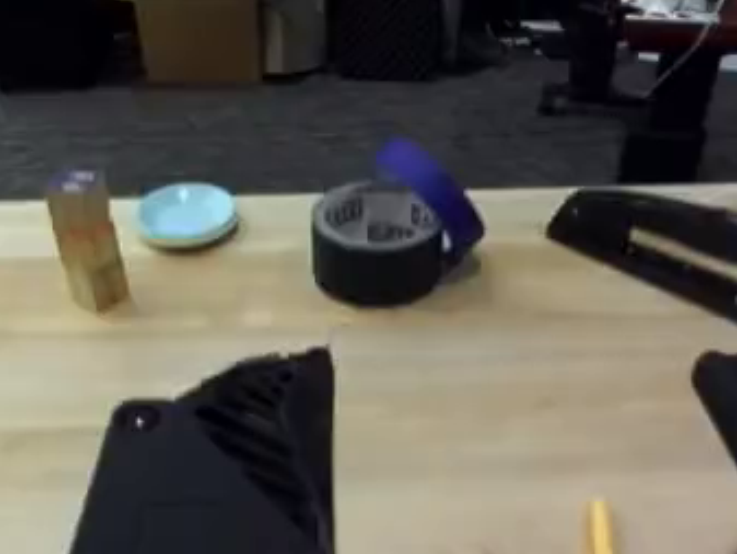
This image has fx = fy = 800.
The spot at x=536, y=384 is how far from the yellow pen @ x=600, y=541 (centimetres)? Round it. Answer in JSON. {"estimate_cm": 12}
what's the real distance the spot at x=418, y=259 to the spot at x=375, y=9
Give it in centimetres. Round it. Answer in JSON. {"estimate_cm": 288}
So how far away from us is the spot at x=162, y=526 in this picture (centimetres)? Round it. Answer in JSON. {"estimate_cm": 11}
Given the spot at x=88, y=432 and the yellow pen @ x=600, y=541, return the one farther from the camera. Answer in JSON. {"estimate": "spot at x=88, y=432"}
